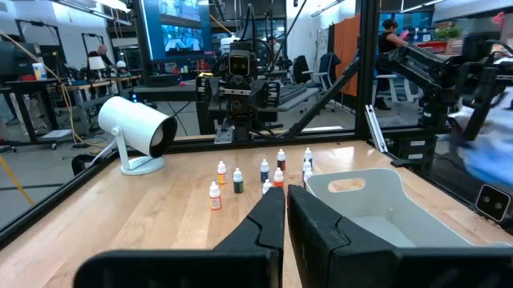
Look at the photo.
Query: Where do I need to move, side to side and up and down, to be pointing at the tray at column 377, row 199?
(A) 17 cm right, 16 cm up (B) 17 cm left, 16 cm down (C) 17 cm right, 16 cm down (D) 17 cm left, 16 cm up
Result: C
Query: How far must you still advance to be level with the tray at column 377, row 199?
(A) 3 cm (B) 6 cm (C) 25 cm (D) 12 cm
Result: C
